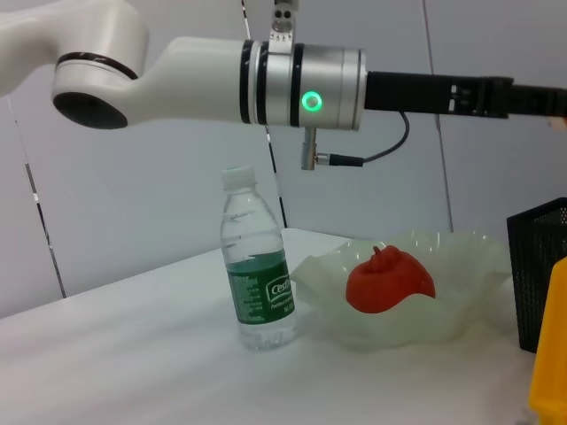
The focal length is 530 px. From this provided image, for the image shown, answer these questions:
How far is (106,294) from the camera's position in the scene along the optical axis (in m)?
0.814

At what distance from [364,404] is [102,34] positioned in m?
0.333

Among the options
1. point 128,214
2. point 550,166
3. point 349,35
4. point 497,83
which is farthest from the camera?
point 128,214

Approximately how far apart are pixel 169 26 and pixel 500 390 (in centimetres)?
75.0

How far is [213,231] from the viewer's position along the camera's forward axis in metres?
0.969

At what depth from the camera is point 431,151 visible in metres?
0.673

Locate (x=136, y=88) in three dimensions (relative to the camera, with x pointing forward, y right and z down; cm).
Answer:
(37.6, -10.6, -8.7)

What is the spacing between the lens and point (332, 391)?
42.9 centimetres

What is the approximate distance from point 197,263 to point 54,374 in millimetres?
357

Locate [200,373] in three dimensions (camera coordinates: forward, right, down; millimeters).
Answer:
(503, -82, 149)

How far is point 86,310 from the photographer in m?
0.757

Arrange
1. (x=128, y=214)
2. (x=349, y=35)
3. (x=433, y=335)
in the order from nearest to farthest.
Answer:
1. (x=433, y=335)
2. (x=349, y=35)
3. (x=128, y=214)

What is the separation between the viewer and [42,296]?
84.7 centimetres

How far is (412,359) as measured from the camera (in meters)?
0.456

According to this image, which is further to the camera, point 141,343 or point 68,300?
point 68,300

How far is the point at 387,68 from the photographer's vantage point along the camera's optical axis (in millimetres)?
696

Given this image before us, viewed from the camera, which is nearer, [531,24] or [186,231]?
[531,24]

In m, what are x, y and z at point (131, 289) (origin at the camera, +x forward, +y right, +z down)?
(0.812, -0.237, 0.115)

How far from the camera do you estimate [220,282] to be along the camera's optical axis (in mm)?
767

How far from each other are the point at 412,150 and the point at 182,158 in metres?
0.413

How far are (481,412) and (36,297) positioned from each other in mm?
706

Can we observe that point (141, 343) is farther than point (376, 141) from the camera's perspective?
No

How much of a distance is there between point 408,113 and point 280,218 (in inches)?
15.68
